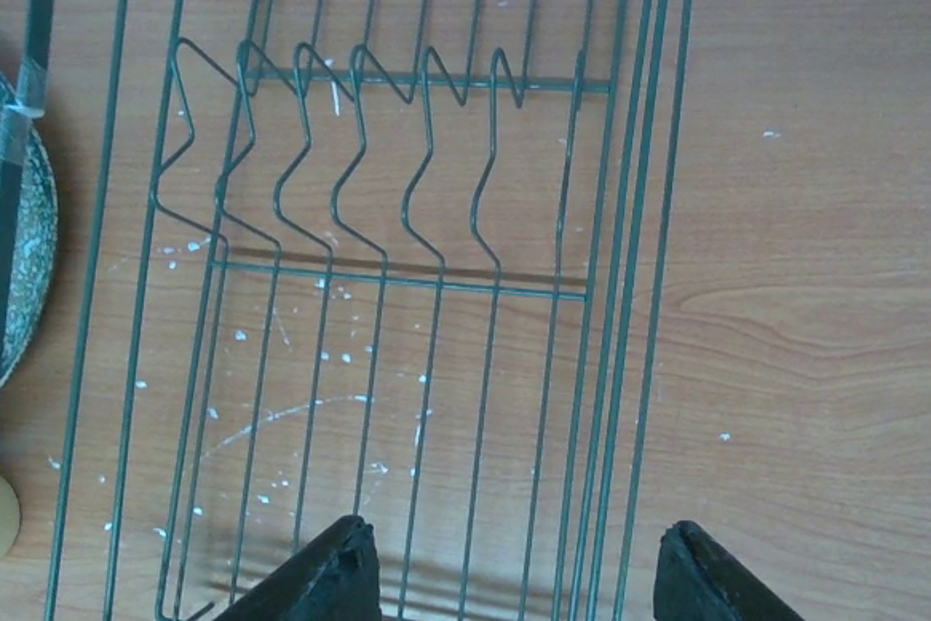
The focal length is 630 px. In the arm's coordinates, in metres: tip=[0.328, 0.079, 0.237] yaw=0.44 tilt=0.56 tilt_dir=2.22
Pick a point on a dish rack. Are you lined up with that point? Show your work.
Dish rack: at (392, 222)
Where the gripper would land: (581, 419)
Offset right in the image ≈ -0.100 m
Offset up in the image ≈ 0.106 m
Image right, in the arm's axes = (cos(yaw), sin(yaw)) = (cos(0.44), sin(0.44)) = (0.905, 0.426)
Image up, in the arm's axes = (-sin(yaw), cos(yaw)) = (-0.426, 0.905)
Move = offset right × image right + offset up × image up = -0.100 × (0.905, 0.426) + 0.106 × (-0.426, 0.905) = (-0.136, 0.053) m
Goal = tip + move = (0.328, 0.079) + (-0.136, 0.053) = (0.192, 0.132) m
Length of the move = √((-0.136)² + 0.053²) = 0.146 m
Lined up (within 0.02 m)? 0.146 ≥ 0.02, so no
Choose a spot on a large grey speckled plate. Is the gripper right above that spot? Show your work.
Large grey speckled plate: at (37, 211)
Where the gripper would land: (581, 419)
Offset right in the image ≈ -0.307 m
Offset up in the image ≈ 0.118 m
Image right, in the arm's axes = (cos(yaw), sin(yaw)) = (cos(0.44), sin(0.44)) = (0.905, 0.426)
Image up, in the arm's axes = (-sin(yaw), cos(yaw)) = (-0.426, 0.905)
Move = offset right × image right + offset up × image up = -0.307 × (0.905, 0.426) + 0.118 × (-0.426, 0.905) = (-0.328, -0.024) m
Goal = tip + move = (0.328, 0.079) + (-0.328, -0.024) = (0.000, 0.055) m
Length of the move = √((-0.328)² + (-0.024)²) = 0.329 m
Lined up (within 0.02 m)? 0.329 ≥ 0.02, so no
